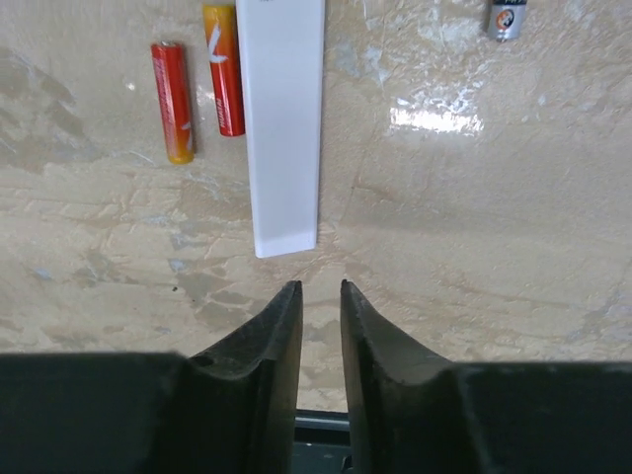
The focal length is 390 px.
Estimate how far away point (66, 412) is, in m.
0.031
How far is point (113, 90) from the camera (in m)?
0.147
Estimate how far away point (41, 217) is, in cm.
18.3
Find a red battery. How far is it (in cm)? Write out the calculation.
Pixel: (168, 54)
Edge pixels: (166, 42), (182, 163)
Apparent size = √((182 − 166)² + (163 − 42)²) = 122 px
True size ≈ 4.3 cm
Depth = focal length × true size / apparent size = 390 × 4.3 / 122 = 13.7 cm
